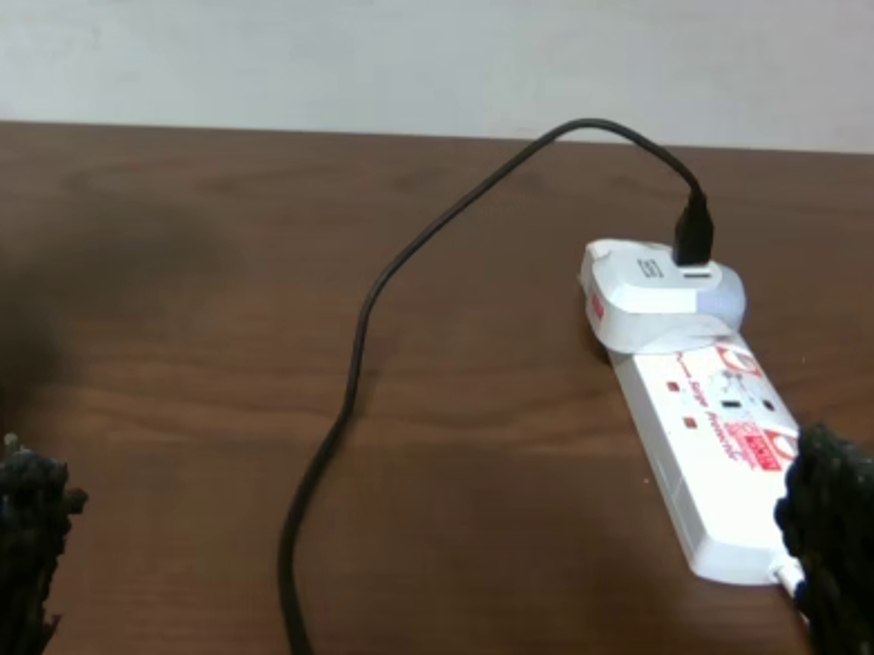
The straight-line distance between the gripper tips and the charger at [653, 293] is 262 mm.
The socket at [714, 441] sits 290 mm from the camera.
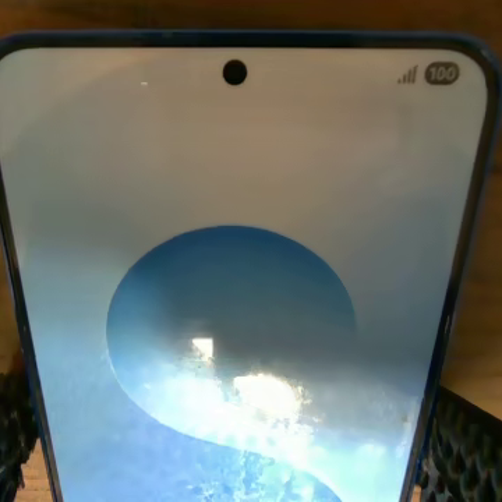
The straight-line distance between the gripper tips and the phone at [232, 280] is 36 mm.
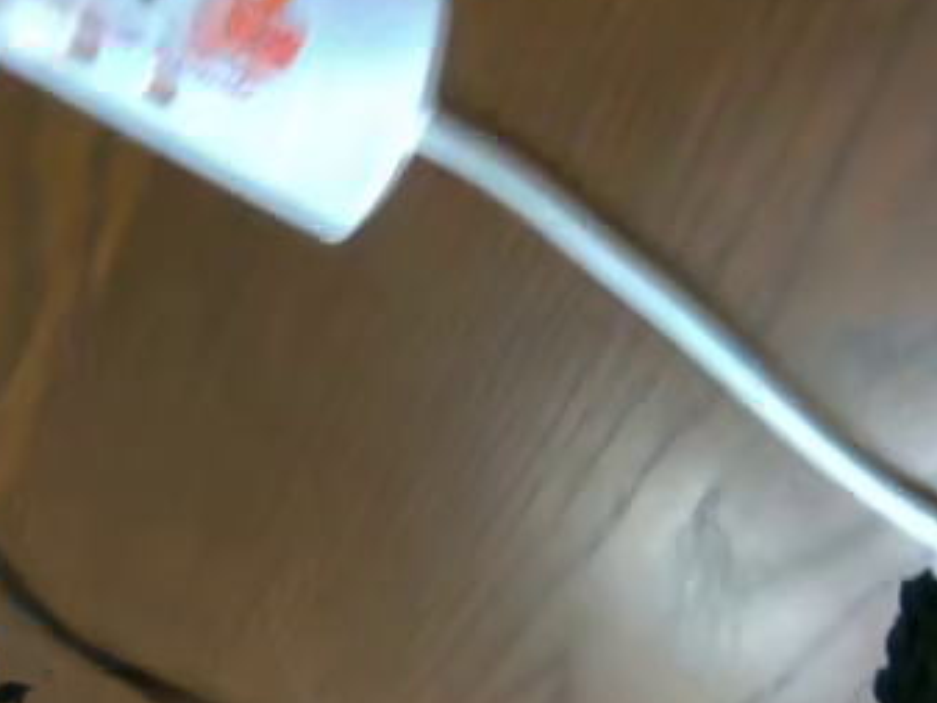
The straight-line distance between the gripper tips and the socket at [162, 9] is 173 mm.
